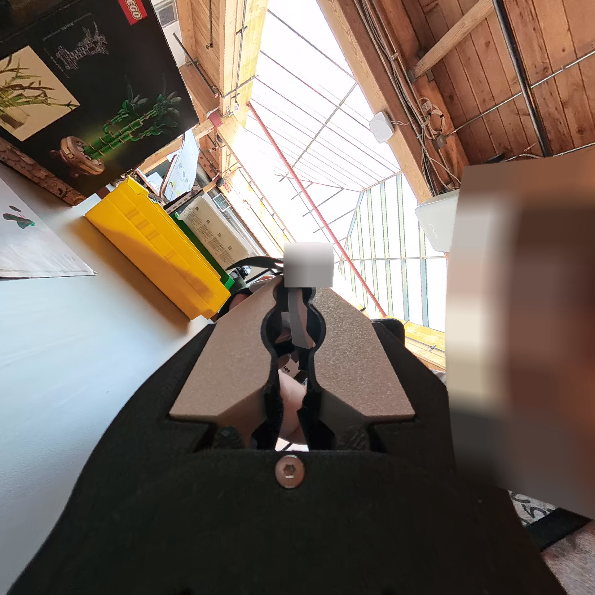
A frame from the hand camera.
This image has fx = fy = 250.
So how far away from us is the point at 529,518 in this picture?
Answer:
about 21.1 centimetres
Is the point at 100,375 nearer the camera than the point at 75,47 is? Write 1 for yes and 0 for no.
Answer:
1
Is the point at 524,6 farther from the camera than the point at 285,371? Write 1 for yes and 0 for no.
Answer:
1
